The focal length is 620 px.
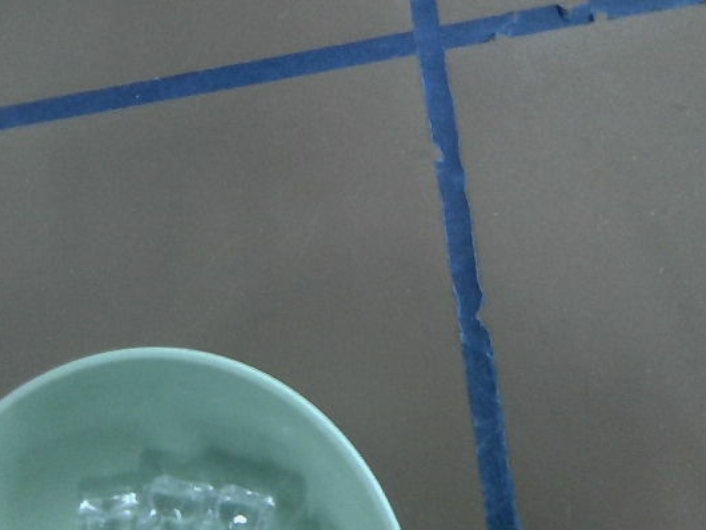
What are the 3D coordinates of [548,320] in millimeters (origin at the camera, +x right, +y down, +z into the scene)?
(64, 18, 202)

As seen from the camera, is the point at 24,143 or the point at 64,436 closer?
the point at 64,436

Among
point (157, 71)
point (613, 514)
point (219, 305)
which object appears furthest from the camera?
point (157, 71)

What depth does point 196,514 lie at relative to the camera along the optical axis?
0.200m

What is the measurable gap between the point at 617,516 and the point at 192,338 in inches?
5.89

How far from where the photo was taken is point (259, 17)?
24.0cm

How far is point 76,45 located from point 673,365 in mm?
252

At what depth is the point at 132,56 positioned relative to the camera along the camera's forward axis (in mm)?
245

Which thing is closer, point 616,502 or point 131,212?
point 616,502

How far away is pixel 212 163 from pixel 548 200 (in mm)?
122

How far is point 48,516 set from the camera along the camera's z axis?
0.648 feet

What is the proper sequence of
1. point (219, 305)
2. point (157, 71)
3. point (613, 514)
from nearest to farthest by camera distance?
point (613, 514) → point (219, 305) → point (157, 71)

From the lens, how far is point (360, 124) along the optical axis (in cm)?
22.5

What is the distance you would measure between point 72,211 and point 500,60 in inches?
6.68

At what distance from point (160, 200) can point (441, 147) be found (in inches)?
4.17

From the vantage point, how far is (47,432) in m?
0.188

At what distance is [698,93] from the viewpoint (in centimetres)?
20.9

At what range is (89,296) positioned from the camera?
0.228 m

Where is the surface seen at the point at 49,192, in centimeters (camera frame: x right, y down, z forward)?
(-11.7, -2.8, 23.9)

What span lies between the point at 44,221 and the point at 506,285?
6.85 inches

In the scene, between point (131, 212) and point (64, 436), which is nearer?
point (64, 436)

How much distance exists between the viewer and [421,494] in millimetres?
198

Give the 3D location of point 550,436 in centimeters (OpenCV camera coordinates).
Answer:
(6.3, 5.4, 19.5)
